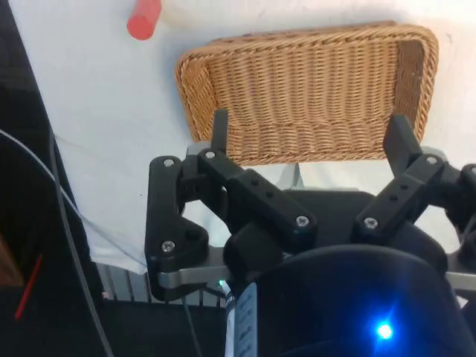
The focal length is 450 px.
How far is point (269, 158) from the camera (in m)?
0.65
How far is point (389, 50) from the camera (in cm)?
55.4
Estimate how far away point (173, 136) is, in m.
0.69
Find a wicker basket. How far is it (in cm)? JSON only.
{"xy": [308, 96], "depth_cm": 60.7}
